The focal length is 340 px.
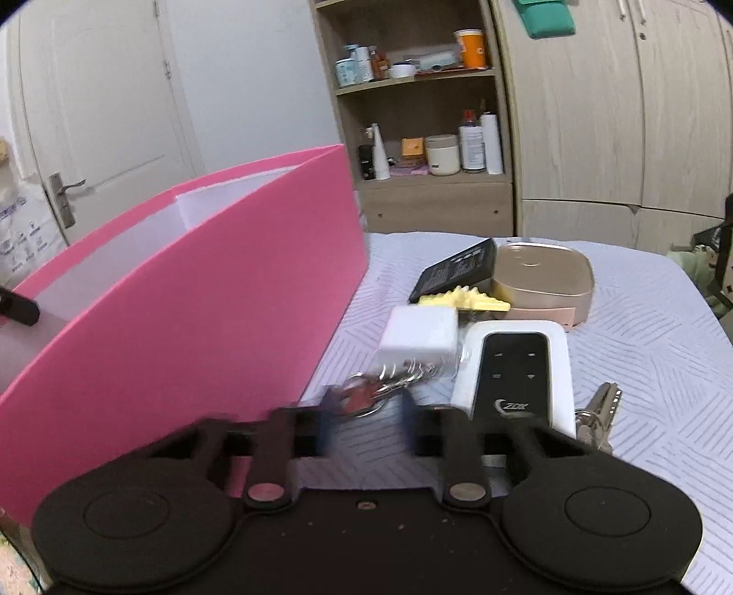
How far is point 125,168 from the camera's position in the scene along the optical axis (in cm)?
101.1

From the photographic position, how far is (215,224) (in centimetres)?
11.7

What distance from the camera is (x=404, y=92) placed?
1004 mm

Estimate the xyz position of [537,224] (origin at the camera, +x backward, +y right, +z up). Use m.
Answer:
(-0.862, 0.492, 0.256)

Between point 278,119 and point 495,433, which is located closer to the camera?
point 495,433

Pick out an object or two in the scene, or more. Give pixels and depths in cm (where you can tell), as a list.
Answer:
- key ring (371, 394)
- box (206, 321): 11.5 cm
- gold tin (545, 279): 19.5 cm
- white charger (419, 339): 16.8 cm
- white remote (513, 371): 15.5 cm
- yellow clip (463, 300): 20.1 cm

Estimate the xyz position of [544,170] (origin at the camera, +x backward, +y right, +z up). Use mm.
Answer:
(-767, 482, 386)

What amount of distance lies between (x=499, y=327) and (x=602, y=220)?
2.920ft

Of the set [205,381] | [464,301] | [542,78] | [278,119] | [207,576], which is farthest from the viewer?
[278,119]

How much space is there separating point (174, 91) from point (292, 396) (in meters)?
1.677

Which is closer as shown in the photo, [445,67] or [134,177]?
[445,67]

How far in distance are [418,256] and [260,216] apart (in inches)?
7.33

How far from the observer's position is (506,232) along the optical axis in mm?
930

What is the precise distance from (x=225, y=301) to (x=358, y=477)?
9.3 cm

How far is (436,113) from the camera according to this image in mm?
1024

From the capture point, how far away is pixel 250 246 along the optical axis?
140 mm

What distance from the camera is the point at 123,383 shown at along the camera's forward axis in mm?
79

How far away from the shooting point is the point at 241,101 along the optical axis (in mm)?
1211
